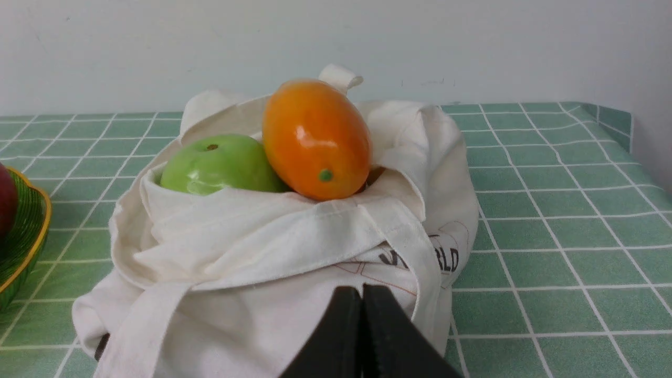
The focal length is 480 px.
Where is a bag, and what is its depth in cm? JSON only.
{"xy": [237, 247], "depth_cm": 24.3}
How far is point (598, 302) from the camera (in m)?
0.325
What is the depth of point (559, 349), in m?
0.296
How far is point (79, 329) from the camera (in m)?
0.256
